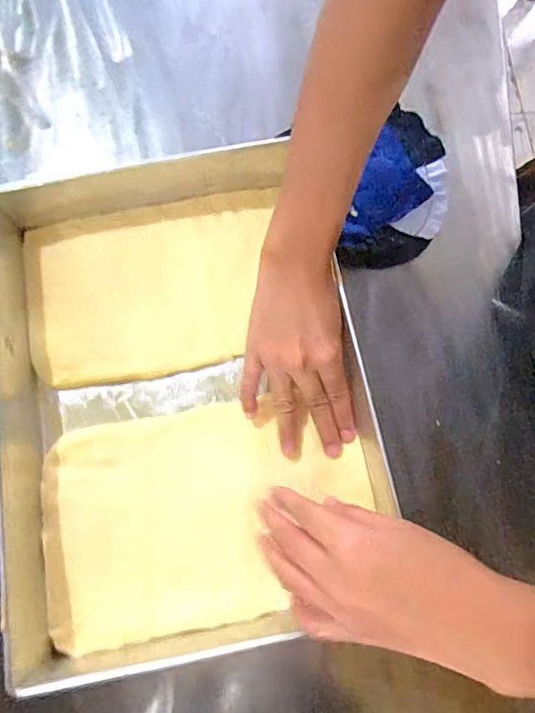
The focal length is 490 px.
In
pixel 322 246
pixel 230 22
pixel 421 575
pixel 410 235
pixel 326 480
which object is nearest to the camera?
pixel 421 575

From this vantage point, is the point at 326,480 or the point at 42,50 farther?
the point at 42,50

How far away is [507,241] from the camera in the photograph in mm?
459

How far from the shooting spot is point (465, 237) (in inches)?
17.99

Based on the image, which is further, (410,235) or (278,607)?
(410,235)

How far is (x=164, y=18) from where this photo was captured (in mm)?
509

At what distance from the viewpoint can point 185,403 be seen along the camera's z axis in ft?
1.337

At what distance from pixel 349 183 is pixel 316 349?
0.117 m

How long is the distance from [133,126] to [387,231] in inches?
10.54

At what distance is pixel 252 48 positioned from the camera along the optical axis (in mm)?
505

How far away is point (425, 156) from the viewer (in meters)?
0.469

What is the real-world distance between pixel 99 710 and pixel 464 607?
0.906ft

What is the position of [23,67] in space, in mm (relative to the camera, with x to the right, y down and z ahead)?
(-245, -290, 489)

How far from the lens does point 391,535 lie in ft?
0.872

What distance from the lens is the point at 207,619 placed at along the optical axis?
0.354 metres

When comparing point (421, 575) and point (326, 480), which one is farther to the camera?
point (326, 480)

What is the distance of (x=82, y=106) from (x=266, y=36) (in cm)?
20.4

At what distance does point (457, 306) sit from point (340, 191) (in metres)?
0.179

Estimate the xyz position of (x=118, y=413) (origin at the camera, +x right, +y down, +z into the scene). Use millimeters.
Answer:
(-123, 47, 403)

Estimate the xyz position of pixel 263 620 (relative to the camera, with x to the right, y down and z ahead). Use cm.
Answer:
(-0.3, 19.1, 35.2)

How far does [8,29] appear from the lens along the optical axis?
497 mm

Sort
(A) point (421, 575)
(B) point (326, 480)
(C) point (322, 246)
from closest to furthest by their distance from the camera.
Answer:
(A) point (421, 575) → (C) point (322, 246) → (B) point (326, 480)

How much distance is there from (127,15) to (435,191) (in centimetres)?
36.9
